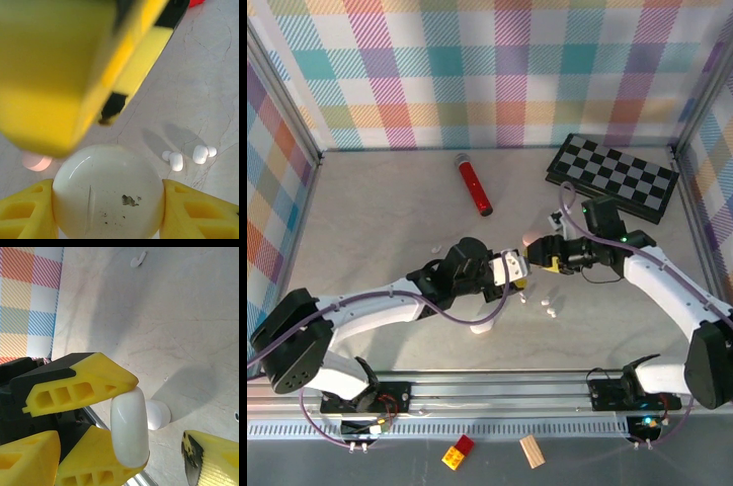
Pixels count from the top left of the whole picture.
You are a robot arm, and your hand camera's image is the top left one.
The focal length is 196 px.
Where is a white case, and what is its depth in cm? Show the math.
Pixel: (105, 186)
Endpoints: (52, 191), (163, 191)
Size in pixels = 163 − 52 = 111 px
Physical size ≈ 4.4 cm
Distance from the camera = focal length × physical size ÷ size in pixels = 196 × 4.4 ÷ 111 = 7.8 cm
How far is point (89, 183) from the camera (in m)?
0.074
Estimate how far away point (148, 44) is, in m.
0.102
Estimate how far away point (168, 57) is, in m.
0.317
